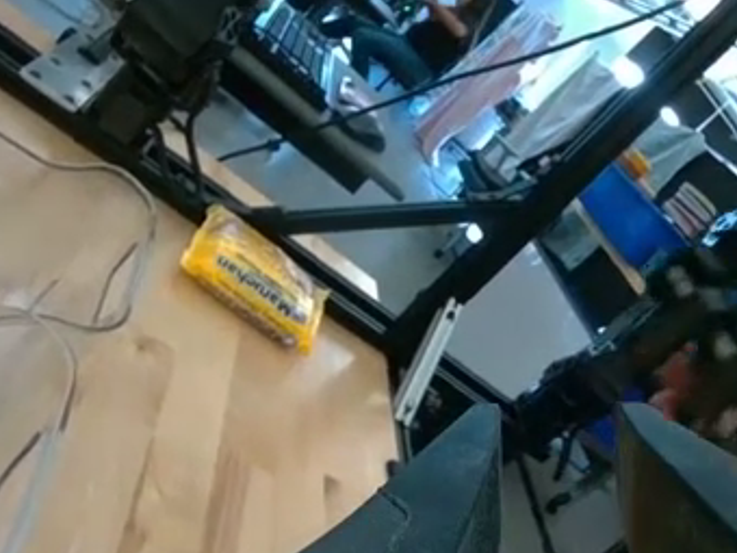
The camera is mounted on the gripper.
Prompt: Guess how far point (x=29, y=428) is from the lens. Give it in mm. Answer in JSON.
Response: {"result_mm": 423}

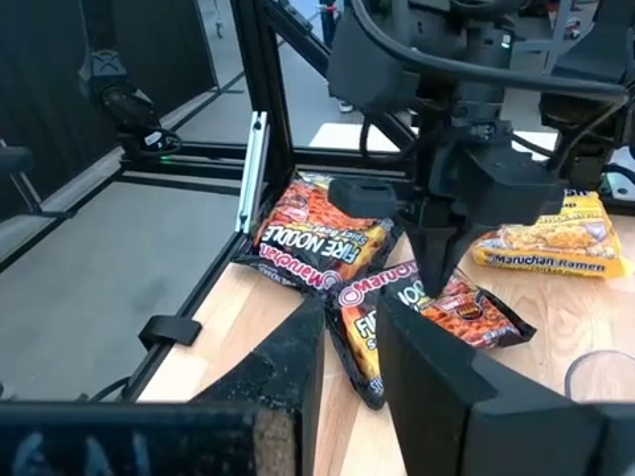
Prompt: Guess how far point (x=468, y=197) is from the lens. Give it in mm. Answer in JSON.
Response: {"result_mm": 286}

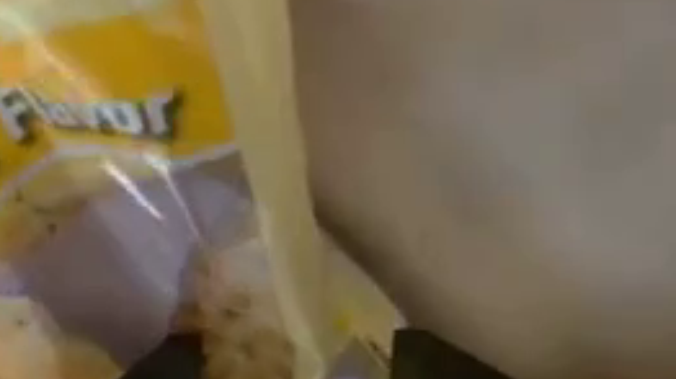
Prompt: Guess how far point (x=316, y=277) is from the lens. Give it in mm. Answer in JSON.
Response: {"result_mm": 106}

